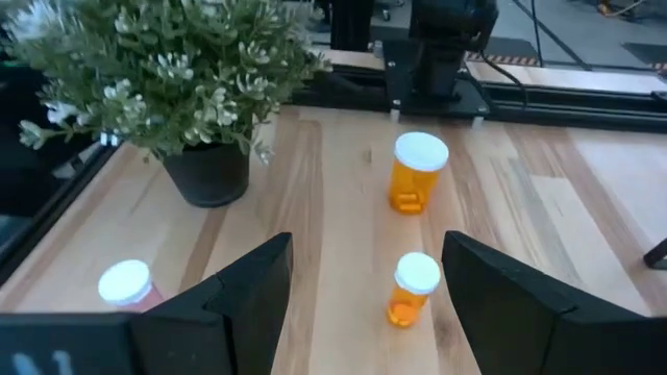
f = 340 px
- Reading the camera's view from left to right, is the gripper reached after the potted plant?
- Yes.
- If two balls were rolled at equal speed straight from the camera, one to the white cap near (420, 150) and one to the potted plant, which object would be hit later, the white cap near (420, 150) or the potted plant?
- The white cap.
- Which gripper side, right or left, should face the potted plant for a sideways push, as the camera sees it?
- Left.
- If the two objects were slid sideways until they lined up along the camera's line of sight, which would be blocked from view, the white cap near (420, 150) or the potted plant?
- The white cap.
